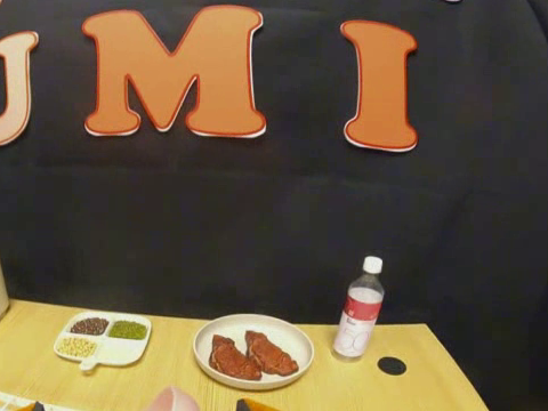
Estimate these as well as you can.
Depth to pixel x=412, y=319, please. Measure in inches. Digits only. 32.0
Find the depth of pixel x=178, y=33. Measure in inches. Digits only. 26.8
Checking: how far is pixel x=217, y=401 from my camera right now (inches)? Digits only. 18.2
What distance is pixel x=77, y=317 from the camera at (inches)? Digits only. 23.9
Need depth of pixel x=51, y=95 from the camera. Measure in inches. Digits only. 26.9
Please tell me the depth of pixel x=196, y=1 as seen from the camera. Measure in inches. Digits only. 26.4
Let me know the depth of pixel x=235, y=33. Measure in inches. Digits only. 27.1
